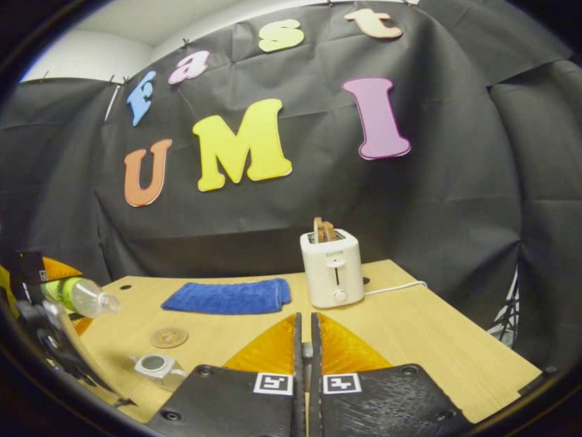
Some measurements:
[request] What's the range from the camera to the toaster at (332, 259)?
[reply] Somewhere near 431 millimeters.
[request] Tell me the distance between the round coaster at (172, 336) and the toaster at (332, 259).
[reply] I get 396 millimeters.
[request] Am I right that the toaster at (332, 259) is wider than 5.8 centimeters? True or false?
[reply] True.
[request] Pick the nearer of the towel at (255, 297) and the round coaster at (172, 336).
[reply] The round coaster, it seems.
